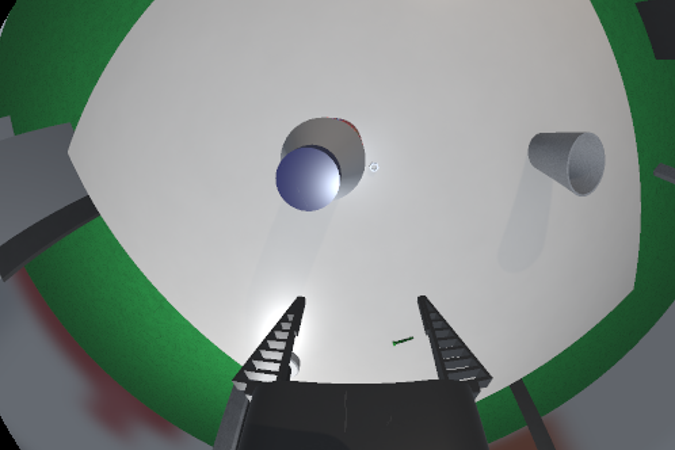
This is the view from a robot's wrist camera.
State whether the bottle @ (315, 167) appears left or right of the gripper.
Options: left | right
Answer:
left
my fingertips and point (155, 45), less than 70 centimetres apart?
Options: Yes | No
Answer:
Yes
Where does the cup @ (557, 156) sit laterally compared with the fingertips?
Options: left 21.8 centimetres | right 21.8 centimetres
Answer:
right 21.8 centimetres
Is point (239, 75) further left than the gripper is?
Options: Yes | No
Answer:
Yes
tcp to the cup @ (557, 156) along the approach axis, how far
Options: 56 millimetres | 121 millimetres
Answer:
121 millimetres
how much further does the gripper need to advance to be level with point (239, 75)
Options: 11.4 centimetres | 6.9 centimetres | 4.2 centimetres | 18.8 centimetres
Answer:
18.8 centimetres
